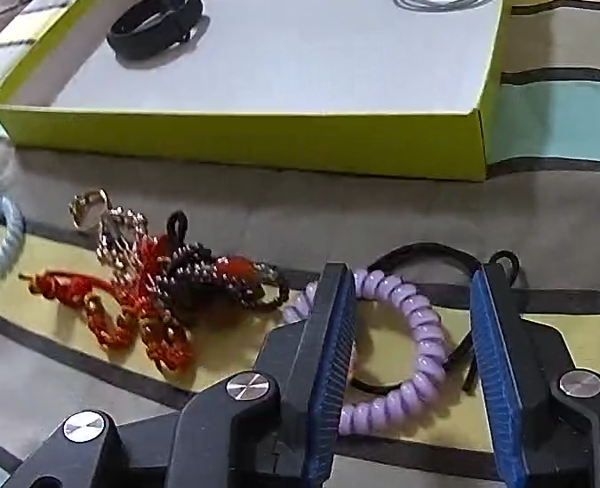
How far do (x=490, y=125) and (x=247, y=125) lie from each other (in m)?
0.088

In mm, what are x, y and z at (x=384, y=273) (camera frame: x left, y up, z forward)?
(-25, -9, 166)

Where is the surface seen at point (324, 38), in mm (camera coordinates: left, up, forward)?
(-10, 101, 257)

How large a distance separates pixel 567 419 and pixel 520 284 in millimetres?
89

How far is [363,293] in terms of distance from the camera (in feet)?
0.550

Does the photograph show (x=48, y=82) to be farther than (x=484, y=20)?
Yes

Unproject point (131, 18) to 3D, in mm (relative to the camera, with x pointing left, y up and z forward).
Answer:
(116, 141, 326)

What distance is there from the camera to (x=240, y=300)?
0.573 ft

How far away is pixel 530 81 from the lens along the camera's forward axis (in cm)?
19.8

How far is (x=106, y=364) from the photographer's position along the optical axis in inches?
7.66

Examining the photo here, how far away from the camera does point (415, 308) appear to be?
0.520 feet

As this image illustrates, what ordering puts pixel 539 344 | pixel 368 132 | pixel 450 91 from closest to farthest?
pixel 539 344 → pixel 368 132 → pixel 450 91

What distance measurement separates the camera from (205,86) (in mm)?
266

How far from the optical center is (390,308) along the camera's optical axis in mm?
170

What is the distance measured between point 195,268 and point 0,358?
0.383 feet

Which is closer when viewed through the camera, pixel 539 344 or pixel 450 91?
pixel 539 344

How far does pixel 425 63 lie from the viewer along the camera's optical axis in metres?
0.224

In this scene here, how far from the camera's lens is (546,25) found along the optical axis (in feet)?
0.700

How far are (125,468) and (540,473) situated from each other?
6.0cm

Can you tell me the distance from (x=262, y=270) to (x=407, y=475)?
0.078 meters

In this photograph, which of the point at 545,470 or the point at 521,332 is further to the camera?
the point at 521,332

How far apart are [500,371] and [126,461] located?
62 millimetres

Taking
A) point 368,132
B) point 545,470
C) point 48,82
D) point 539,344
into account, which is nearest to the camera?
point 545,470
